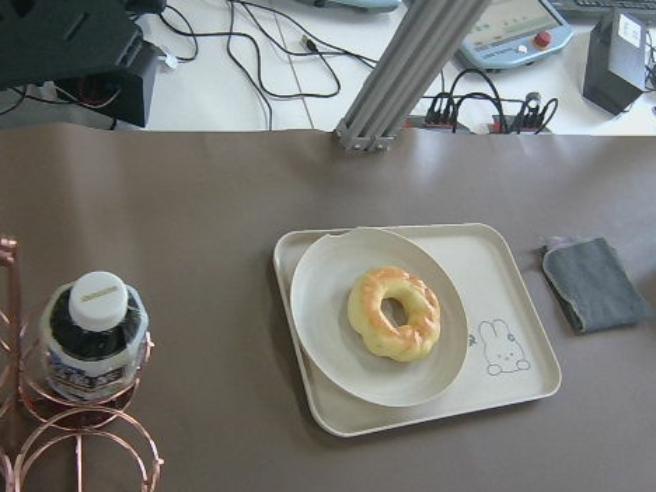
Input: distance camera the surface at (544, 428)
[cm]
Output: 69.3
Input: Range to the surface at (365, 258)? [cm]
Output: 70.3
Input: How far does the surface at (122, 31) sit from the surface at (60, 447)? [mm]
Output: 449
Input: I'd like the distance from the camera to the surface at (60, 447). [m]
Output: 0.503
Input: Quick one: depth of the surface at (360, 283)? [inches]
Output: 26.0
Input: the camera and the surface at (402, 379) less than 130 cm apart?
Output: yes
